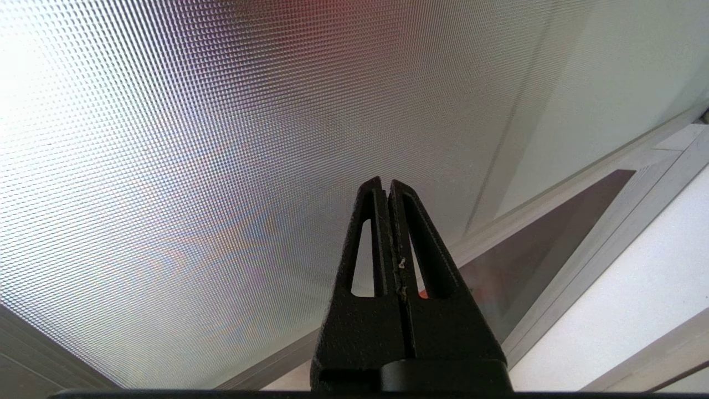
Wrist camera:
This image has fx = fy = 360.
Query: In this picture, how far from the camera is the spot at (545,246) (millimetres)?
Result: 589 mm.
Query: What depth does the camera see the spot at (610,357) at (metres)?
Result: Somewhere near 0.599 m.
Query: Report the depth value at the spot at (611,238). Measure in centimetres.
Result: The depth is 55.9 cm.
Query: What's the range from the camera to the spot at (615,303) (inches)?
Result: 23.6 in, roughly.
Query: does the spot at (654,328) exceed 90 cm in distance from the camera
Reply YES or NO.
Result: NO.
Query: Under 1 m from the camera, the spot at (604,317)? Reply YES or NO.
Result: YES.
